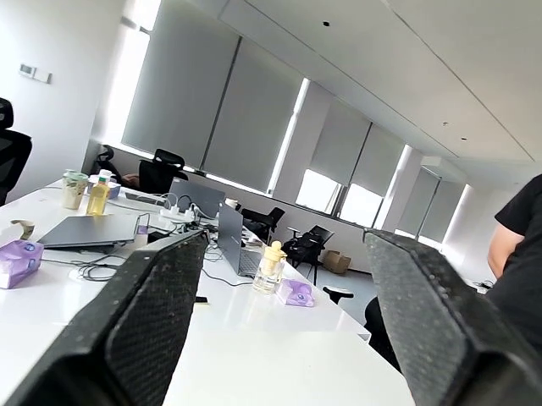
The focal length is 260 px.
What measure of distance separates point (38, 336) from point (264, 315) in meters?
0.496

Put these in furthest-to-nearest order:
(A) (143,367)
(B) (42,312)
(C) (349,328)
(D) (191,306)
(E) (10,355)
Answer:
1. (C) (349,328)
2. (B) (42,312)
3. (E) (10,355)
4. (D) (191,306)
5. (A) (143,367)

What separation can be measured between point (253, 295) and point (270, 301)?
0.060m

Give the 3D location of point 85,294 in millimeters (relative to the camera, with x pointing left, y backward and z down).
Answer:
(428, -567, 165)

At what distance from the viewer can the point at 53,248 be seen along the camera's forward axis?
0.704 m

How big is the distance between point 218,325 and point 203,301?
0.343 feet

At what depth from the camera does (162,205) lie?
5.401 feet

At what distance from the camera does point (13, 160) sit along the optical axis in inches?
48.67

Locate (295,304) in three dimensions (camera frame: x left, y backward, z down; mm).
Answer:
(-54, -894, 297)

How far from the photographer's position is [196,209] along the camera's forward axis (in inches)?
58.29

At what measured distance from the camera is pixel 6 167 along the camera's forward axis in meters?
1.225

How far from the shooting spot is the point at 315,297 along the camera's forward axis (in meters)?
1.051

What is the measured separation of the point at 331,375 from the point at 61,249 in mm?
784

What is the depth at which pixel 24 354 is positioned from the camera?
0.379 meters

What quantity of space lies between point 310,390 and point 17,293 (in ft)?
1.986

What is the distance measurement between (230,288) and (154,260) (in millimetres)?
828

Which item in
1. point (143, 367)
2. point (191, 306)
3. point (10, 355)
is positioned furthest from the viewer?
point (10, 355)

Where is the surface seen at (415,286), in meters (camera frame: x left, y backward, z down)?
(-0.034, -0.065, 0.017)

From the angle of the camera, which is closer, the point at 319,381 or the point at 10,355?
the point at 10,355

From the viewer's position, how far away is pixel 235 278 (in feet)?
3.079

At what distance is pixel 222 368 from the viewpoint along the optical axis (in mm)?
495

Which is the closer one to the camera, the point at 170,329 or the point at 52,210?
the point at 170,329

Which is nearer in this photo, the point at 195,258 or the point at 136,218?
the point at 195,258
